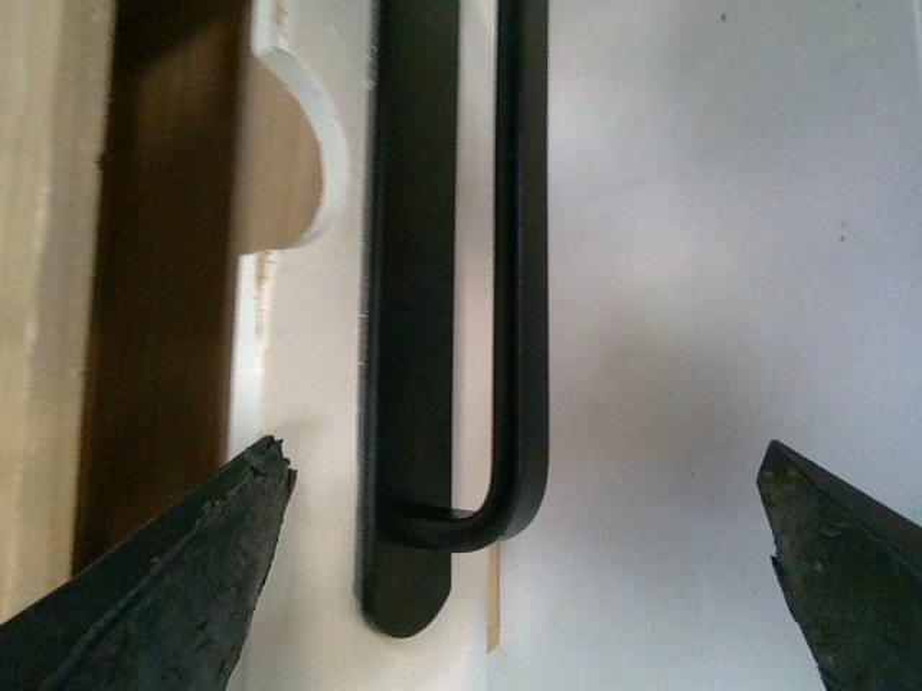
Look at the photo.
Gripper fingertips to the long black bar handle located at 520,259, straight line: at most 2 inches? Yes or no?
Yes
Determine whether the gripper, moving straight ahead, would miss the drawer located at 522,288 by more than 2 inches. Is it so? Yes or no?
No
